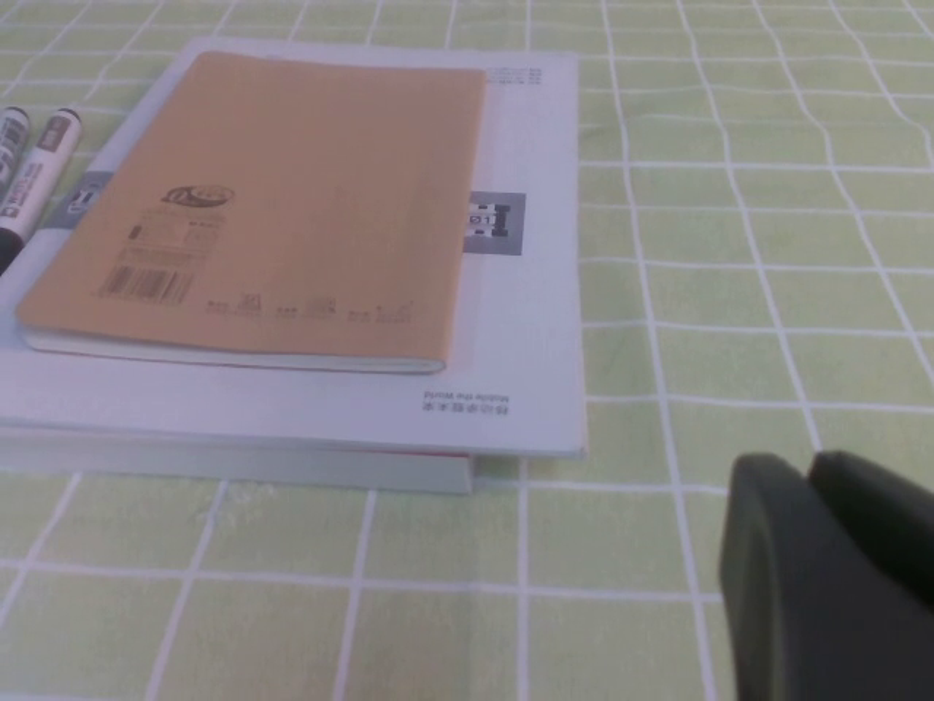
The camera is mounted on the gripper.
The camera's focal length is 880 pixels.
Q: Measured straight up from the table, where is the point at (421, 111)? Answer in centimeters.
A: 2.9 cm
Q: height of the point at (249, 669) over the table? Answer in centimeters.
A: 0.0 cm
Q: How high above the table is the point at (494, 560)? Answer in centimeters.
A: 0.0 cm
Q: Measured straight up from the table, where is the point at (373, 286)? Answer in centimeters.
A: 2.8 cm
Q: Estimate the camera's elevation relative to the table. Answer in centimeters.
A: 21.8 cm
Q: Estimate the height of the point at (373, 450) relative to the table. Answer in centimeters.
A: 1.7 cm
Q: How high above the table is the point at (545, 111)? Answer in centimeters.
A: 2.1 cm
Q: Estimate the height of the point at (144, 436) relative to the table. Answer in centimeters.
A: 1.8 cm
